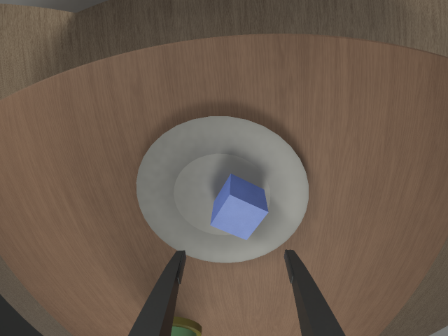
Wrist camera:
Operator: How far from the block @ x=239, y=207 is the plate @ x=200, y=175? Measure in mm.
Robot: 59mm.
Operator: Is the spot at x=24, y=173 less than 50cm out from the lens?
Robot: Yes.
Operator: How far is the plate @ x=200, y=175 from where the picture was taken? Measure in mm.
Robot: 247mm.
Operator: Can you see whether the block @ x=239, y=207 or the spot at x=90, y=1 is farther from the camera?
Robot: The spot at x=90, y=1.
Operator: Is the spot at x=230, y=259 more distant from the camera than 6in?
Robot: Yes.
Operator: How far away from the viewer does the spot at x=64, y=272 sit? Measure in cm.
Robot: 37.1cm.
